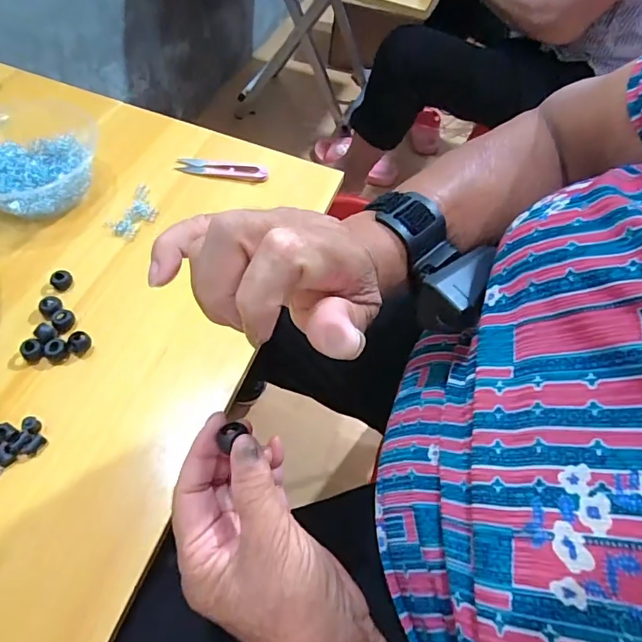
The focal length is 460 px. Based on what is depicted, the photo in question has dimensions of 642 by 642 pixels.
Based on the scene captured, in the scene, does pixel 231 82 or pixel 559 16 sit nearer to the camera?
pixel 559 16

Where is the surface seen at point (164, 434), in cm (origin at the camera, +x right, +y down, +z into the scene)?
(-12.2, 8.4, 36.8)

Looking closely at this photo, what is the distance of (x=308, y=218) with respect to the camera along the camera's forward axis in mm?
205

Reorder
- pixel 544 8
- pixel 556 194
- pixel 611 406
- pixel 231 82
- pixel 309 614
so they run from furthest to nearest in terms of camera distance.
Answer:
pixel 231 82, pixel 544 8, pixel 556 194, pixel 309 614, pixel 611 406

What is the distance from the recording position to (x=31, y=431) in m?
0.344

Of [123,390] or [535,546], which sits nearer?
[535,546]

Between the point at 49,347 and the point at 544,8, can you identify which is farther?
the point at 544,8

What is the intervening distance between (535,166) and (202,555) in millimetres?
314

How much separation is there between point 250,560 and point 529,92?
0.931 meters

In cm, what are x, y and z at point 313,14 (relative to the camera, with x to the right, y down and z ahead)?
(-2.0, -72.8, 99.8)

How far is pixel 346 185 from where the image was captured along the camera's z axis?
117.8cm

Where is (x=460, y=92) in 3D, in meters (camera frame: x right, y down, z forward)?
(0.274, -0.455, 0.860)

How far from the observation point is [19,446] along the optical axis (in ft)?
1.108

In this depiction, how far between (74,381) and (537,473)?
0.331 metres

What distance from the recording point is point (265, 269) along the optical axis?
0.173 metres

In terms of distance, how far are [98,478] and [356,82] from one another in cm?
149.3

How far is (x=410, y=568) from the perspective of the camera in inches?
11.65

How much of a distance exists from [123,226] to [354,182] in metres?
0.841

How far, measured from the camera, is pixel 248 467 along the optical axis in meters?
0.261

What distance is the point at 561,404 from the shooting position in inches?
8.14

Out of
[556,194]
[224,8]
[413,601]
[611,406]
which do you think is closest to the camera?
[611,406]

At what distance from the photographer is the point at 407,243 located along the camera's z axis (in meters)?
0.282

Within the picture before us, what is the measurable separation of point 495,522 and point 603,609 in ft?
0.161
